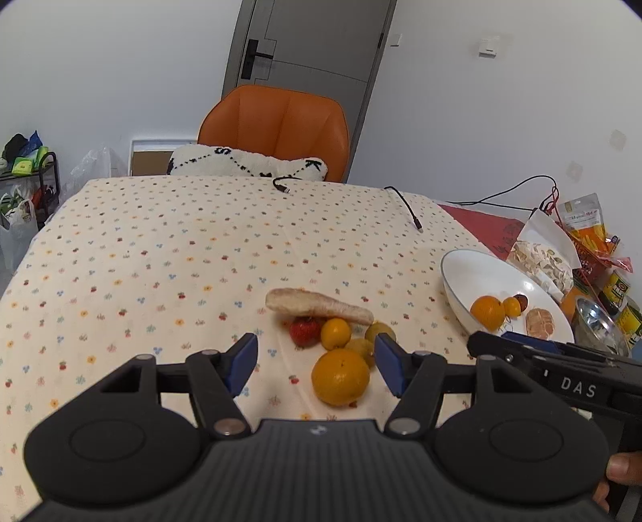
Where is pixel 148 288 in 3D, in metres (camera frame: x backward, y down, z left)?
(-0.242, 0.018, 0.155)

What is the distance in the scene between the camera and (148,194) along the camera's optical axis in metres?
0.389

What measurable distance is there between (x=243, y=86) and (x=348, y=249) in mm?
806

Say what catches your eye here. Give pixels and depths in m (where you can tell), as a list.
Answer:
- steel bowl [598,325]
- strawberry [305,331]: 0.228 m
- orange chair [277,124]: 0.890 m

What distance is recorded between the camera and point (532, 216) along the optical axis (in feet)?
1.385

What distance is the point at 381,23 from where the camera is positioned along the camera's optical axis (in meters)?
1.353

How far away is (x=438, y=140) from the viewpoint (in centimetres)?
119.8

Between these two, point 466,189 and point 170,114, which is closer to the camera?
point 466,189

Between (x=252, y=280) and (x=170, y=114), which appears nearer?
(x=252, y=280)

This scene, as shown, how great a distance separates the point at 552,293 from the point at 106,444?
55.5 cm

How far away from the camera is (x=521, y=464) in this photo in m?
0.039

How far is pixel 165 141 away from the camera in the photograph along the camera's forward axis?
1408mm

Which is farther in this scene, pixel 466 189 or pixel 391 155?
pixel 391 155

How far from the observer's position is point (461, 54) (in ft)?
3.183

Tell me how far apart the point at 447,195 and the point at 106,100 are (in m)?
1.814

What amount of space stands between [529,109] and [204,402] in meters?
1.200

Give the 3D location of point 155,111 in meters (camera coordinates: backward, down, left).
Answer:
(-1.287, -0.858, 0.885)

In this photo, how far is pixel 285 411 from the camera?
0.602 feet
